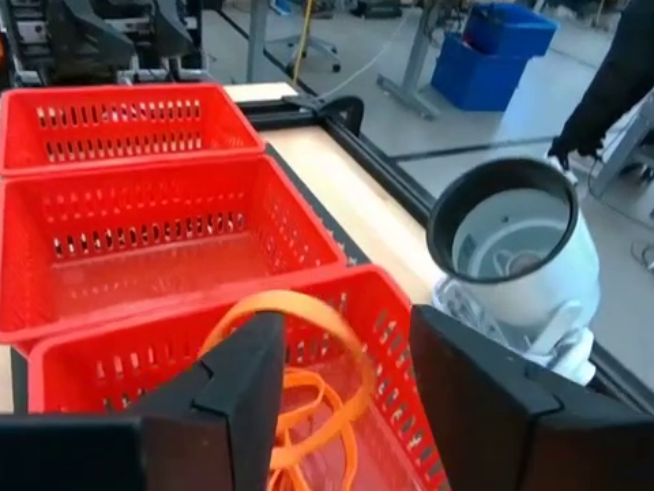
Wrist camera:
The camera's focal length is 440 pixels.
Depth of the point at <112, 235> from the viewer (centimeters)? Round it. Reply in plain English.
It's roughly 27 cm from the lens.
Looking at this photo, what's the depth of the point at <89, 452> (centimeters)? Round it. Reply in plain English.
Around 3 cm.
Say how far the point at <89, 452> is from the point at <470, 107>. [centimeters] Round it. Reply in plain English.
~370 cm
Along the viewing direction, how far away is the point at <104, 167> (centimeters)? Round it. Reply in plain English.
25 cm, roughly.
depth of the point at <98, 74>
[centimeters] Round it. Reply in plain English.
39 cm.
